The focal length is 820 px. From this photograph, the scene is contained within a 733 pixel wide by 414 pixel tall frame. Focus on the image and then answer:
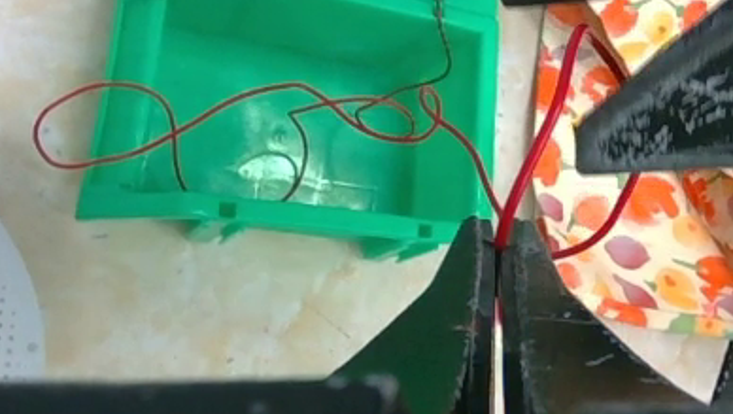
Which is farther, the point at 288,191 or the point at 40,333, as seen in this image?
the point at 288,191

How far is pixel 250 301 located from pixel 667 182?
0.884 feet

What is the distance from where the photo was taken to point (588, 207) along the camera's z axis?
50.0 cm

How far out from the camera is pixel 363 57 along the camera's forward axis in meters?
0.455

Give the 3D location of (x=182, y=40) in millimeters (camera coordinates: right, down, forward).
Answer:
(-94, -87, 438)

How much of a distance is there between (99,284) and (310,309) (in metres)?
0.101

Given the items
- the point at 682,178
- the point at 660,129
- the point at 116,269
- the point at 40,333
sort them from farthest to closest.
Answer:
the point at 682,178, the point at 116,269, the point at 40,333, the point at 660,129

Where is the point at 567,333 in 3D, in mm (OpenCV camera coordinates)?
(22, 14, 89)

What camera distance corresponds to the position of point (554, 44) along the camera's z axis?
51.8cm

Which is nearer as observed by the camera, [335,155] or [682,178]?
[335,155]

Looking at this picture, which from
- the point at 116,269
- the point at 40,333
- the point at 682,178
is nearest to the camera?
the point at 40,333

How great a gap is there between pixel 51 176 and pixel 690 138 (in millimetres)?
340

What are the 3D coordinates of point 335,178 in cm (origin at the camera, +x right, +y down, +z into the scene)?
(-1.5, -1.6, 45.3)

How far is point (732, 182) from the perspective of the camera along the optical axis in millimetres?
481

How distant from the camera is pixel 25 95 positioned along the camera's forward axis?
0.414 meters

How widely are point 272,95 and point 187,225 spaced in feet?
0.268

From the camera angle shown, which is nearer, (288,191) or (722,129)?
(722,129)

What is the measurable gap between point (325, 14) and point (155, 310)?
164 mm

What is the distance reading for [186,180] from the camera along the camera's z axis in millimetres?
427

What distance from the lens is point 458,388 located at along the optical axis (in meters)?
0.073

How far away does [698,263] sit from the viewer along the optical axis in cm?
50.9

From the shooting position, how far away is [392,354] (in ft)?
0.280

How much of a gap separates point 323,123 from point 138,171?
11.1 centimetres
